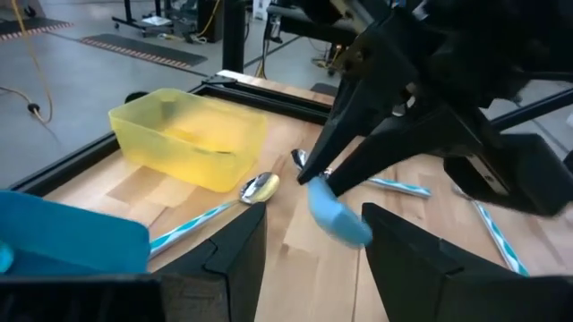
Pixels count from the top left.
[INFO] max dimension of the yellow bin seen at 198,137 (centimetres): 20.0
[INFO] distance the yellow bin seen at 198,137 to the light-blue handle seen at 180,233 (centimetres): 21.3
